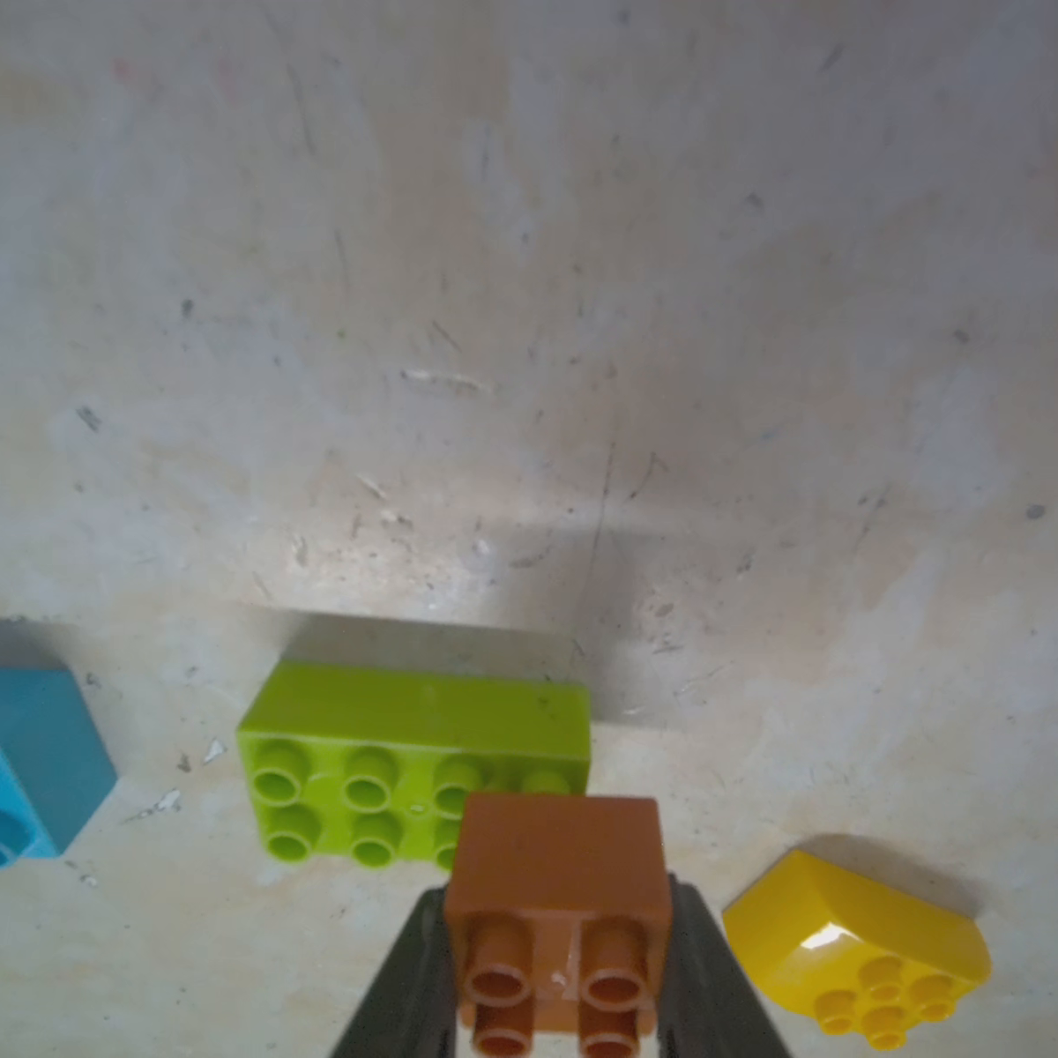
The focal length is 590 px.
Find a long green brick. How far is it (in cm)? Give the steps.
Position in the image: (366, 747)
Edges: (241, 757), (585, 785)
Size in pixels = √((585 − 241)² + (785 − 757)²) = 345 px
True size ≈ 6.2 cm
Depth = focal length × true size / size in pixels = 590 × 6.2 / 345 = 10.6 cm
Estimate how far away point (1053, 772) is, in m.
0.135
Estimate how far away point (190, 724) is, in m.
0.132
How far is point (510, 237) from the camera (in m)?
0.083
